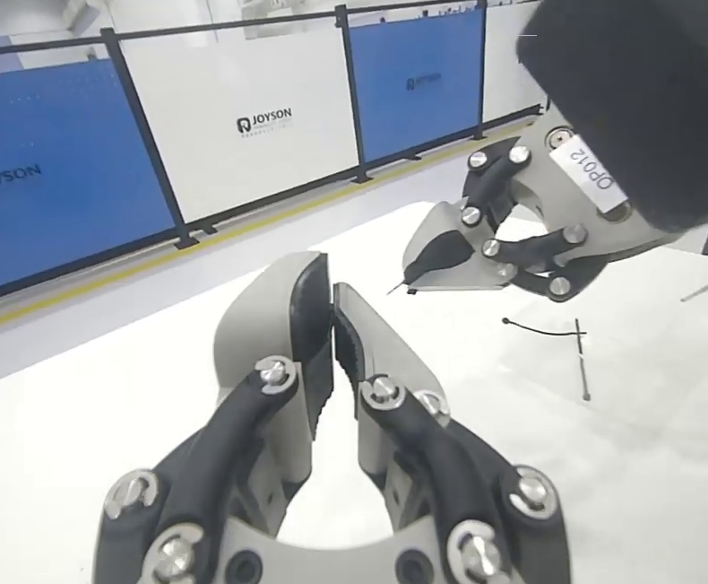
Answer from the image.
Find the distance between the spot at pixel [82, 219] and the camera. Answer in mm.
Maybe 2092 mm.

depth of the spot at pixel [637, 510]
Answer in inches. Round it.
Close to 10 in.

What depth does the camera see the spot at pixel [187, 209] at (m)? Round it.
It's about 2.37 m away.

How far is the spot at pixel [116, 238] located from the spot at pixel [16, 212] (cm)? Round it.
My estimate is 46 cm.

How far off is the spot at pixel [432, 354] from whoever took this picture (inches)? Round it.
Around 15 in.

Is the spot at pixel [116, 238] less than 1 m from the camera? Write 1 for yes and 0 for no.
0

